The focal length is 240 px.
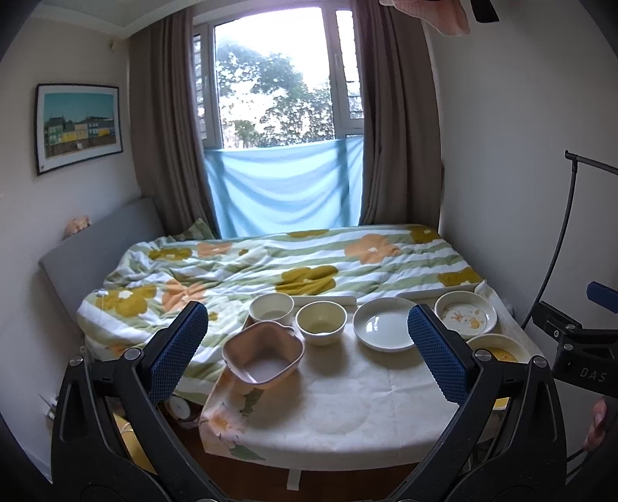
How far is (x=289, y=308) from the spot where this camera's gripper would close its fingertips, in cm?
47.8

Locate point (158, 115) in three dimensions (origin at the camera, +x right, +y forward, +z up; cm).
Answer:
(-108.1, 128.9, 86.7)

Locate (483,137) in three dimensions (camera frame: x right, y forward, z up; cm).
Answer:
(84.9, 85.7, 48.4)

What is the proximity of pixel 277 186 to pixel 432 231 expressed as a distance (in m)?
1.092

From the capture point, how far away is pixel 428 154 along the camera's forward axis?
52.87 inches

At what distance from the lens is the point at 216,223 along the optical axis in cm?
173.0

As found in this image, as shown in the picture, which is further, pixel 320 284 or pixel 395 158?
pixel 395 158

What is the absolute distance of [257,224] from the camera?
5.808 feet

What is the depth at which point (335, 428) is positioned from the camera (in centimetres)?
29.9

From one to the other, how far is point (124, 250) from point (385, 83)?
1876 millimetres

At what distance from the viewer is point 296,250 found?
4.286ft

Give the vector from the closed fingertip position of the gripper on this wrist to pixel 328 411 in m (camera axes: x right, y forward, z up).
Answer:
(0.033, 0.202, -0.271)

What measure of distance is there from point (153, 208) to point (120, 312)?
1008 mm

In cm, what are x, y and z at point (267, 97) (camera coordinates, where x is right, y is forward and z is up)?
(-30.1, 147.9, 99.3)

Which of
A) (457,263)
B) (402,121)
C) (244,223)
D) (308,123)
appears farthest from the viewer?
(244,223)

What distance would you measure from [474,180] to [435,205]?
1.420 feet

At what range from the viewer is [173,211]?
1588mm

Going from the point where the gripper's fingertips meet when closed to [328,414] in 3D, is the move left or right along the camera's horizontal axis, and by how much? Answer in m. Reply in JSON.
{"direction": "right", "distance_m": 0.032}

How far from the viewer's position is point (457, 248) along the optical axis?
1263mm

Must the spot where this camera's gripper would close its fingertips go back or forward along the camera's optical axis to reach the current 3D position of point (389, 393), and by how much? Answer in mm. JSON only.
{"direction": "forward", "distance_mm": 220}

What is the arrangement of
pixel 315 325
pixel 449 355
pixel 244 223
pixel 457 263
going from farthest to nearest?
pixel 244 223
pixel 457 263
pixel 315 325
pixel 449 355

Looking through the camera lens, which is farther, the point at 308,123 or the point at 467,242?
the point at 308,123

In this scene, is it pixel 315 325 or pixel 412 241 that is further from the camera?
pixel 412 241

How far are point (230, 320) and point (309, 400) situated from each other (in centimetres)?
57.0

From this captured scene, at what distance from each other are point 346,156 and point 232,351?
1.479 metres

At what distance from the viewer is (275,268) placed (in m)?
1.171

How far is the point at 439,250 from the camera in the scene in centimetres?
114.2
